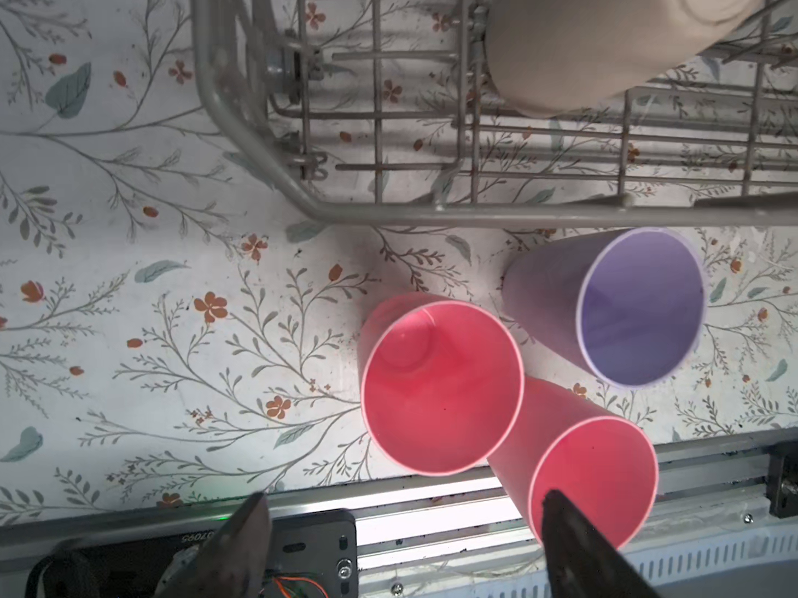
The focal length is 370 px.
For a time-of-flight sensor at the lens, would the lilac cup located at (607,296) or the beige cup located at (585,34) return its echo earlier? Answer the lilac cup located at (607,296) or the beige cup located at (585,34).
Answer:
the beige cup
Viewed in portrait after a clockwise quarter-turn, does the lilac cup located at (607,296) lie toward the top or bottom?
Answer:
bottom
